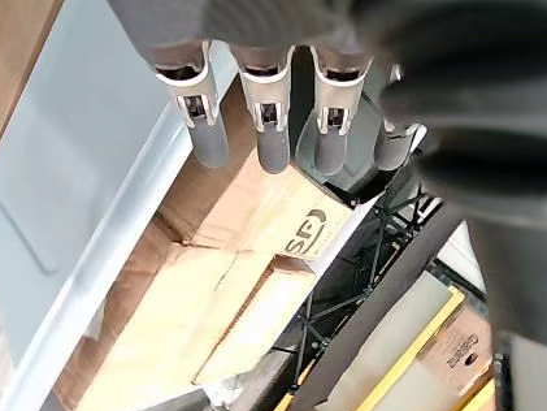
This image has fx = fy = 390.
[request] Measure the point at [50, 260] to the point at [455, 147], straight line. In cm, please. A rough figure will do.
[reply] 36
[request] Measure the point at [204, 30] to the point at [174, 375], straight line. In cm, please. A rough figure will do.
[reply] 43
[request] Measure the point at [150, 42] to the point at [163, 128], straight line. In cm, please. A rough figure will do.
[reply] 18
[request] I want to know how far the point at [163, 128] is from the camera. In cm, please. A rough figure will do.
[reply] 27
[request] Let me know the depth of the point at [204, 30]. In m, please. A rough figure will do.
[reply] 0.09
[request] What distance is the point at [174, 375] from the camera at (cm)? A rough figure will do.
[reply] 44
